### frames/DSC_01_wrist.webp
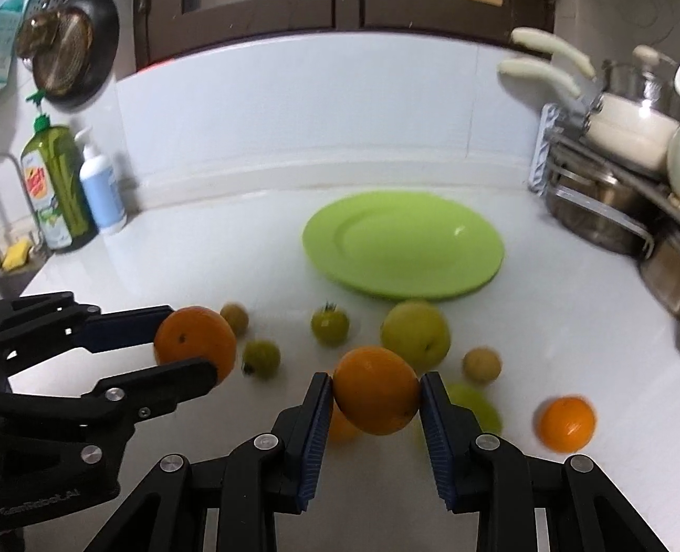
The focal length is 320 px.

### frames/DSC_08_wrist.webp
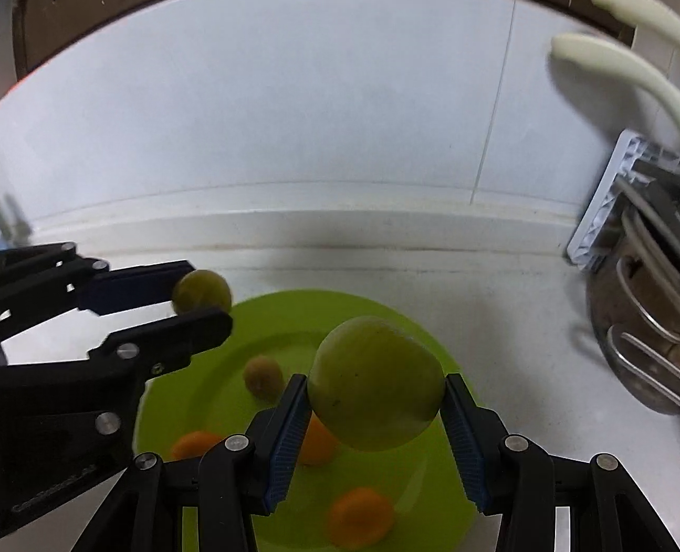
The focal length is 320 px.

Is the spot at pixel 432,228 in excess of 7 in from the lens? Yep
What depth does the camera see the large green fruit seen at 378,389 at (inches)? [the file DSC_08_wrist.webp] 3.7 in
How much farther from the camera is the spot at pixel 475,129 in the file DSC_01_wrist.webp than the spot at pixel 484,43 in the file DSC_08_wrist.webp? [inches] 11.2 in
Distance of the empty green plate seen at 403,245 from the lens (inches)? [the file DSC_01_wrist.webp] 14.1 in
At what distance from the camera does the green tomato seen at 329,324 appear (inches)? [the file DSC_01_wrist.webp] 9.6 in
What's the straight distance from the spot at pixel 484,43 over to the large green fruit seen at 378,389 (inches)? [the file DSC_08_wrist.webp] 9.8 in
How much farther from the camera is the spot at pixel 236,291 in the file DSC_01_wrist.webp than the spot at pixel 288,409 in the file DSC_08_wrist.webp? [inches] 8.7 in
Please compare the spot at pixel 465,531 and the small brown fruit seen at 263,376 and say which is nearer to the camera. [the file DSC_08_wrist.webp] The spot at pixel 465,531
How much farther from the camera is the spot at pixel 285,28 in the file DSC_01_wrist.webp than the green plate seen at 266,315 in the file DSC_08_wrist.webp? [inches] 7.0 in
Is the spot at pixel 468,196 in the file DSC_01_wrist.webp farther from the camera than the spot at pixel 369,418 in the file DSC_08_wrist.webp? Yep
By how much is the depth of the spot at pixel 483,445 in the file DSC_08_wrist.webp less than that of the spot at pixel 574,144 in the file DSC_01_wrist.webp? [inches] 10.7 in
